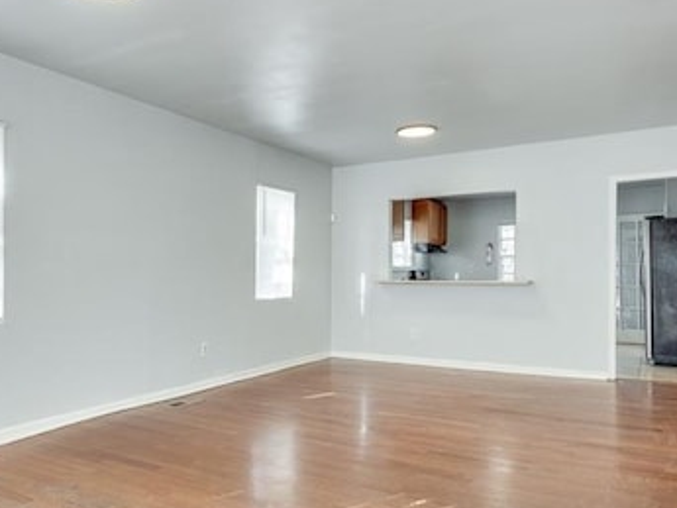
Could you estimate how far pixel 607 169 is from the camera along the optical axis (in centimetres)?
643

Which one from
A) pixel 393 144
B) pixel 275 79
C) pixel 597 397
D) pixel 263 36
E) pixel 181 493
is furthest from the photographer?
pixel 393 144

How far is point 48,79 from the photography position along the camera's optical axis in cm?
404

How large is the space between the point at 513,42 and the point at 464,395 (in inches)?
121

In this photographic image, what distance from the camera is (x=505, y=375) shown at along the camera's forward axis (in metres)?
6.62

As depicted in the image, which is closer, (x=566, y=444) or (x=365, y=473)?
(x=365, y=473)

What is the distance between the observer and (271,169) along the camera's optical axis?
21.7ft

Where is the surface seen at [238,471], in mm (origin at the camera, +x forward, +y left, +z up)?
(3269, 561, -1209)

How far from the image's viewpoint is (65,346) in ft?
13.5

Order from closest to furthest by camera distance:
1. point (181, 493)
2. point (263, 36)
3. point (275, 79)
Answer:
point (181, 493) → point (263, 36) → point (275, 79)

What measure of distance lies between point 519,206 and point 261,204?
279 centimetres

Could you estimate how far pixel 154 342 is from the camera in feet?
16.1

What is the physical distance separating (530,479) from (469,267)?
561 centimetres

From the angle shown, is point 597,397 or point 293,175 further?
point 293,175

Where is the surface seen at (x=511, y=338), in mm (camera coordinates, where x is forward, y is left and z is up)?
(6862, -1860, -933)

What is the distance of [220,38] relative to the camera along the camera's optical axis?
355 centimetres

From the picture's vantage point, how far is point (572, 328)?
6.56 m

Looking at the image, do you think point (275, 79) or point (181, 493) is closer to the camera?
point (181, 493)

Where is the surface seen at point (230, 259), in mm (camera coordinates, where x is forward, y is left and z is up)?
(5905, 1087, -61)

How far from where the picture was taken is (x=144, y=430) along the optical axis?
4032 millimetres

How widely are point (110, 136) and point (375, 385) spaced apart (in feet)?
11.0

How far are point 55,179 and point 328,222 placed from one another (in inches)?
165

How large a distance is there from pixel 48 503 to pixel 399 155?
549 centimetres
